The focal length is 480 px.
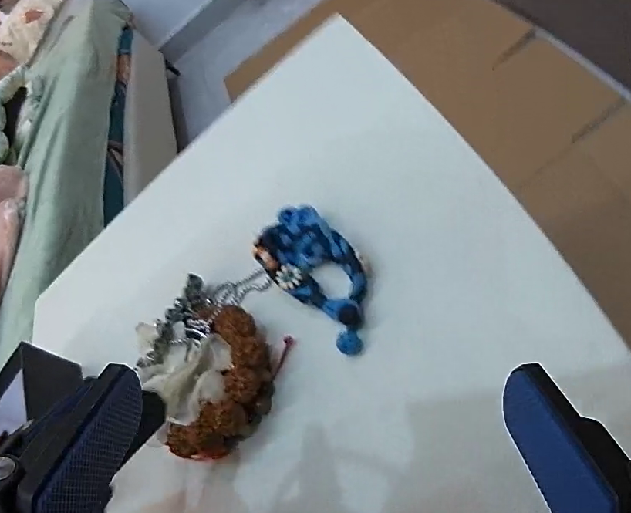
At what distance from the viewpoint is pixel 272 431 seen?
0.229m

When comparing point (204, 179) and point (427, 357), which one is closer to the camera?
point (427, 357)

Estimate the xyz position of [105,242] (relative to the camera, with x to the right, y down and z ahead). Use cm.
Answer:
(-20.0, -1.2, 42.4)

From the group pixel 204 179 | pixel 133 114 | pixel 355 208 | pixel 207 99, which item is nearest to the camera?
pixel 355 208

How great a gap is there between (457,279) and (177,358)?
0.527 feet

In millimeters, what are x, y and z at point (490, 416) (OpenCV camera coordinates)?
(67, 62, 168)

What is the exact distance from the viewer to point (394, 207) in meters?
0.241

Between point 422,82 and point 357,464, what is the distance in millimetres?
858

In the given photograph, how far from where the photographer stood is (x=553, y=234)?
0.627 metres

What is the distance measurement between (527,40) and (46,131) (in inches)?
38.21

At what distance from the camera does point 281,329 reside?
25.4 cm

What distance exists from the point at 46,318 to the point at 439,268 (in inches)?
16.36

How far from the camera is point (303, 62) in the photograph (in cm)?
35.2

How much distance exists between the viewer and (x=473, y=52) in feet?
2.806

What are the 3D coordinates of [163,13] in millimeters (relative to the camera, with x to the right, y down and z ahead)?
(-580, -919, 1581)

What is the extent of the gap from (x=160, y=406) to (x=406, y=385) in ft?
0.345

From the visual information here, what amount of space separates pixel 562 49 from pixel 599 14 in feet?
0.604

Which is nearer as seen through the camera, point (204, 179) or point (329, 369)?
point (329, 369)

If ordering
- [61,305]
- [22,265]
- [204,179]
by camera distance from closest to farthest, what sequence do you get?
[204,179], [61,305], [22,265]

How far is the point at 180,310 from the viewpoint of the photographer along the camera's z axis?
0.280 m

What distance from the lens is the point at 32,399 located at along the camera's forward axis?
0.937 ft

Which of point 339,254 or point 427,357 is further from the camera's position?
point 339,254

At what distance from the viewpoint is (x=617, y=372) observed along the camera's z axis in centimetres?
14.3
